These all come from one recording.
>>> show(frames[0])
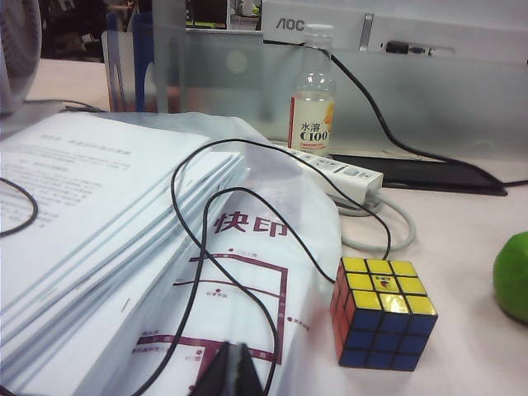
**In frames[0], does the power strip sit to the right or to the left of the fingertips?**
right

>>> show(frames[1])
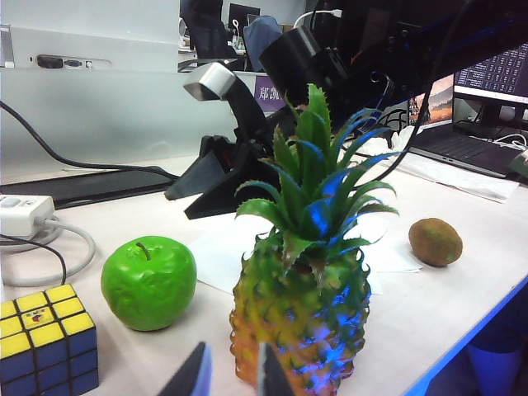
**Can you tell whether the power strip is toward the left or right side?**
left

